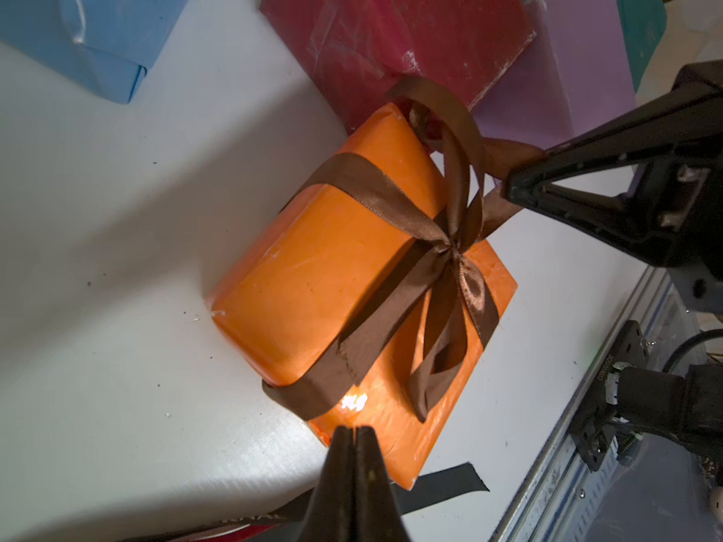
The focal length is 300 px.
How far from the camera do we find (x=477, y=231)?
161 millimetres

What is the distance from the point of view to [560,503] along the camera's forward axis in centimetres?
34.4

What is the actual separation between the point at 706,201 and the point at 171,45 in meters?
0.28

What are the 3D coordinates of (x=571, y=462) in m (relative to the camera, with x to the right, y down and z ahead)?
(0.246, 0.211, 0.359)

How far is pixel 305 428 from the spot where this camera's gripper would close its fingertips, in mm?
130

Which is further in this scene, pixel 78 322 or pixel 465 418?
pixel 465 418

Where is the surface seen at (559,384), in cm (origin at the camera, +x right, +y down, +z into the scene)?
(23.0, 12.3, 35.5)

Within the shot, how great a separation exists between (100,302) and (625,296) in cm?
58.6

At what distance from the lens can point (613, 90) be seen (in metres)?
0.27

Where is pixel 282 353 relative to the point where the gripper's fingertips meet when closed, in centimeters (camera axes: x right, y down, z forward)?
(-3.1, -1.8, 3.1)

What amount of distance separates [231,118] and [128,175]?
0.07 meters

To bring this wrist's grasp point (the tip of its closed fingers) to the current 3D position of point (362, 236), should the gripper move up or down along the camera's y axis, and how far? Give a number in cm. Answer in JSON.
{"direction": "up", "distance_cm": 6.6}

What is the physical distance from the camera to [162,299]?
6.68 inches

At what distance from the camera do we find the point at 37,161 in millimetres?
146

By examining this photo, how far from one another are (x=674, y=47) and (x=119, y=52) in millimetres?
644

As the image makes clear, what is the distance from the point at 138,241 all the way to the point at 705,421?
20.27 inches

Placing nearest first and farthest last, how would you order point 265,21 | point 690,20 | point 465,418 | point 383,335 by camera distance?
1. point 383,335
2. point 265,21
3. point 465,418
4. point 690,20

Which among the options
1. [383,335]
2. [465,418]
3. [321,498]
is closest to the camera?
[321,498]

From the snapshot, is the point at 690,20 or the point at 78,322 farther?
the point at 690,20

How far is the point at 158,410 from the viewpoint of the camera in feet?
0.55

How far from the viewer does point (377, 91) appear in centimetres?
18.2

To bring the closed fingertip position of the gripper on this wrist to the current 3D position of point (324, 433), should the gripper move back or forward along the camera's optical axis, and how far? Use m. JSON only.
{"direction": "forward", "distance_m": 0.053}

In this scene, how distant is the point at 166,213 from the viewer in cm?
17.2

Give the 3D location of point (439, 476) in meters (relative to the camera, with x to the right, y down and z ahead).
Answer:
(0.068, 0.167, 0.264)

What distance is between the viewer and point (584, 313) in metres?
0.39

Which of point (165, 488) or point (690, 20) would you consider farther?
point (690, 20)

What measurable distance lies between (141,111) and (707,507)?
0.97 m
